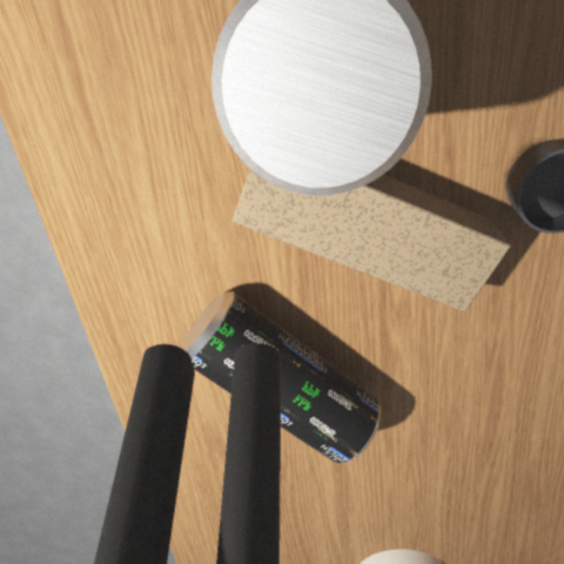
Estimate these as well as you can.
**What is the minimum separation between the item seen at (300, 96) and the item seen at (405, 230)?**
9 millimetres

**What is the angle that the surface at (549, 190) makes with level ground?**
0°

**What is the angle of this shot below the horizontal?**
60°

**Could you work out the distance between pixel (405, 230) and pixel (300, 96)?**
124 millimetres

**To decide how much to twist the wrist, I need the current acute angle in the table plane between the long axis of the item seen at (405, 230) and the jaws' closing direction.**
22°

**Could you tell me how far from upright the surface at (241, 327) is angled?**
30°

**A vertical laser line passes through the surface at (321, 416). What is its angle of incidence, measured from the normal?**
23°

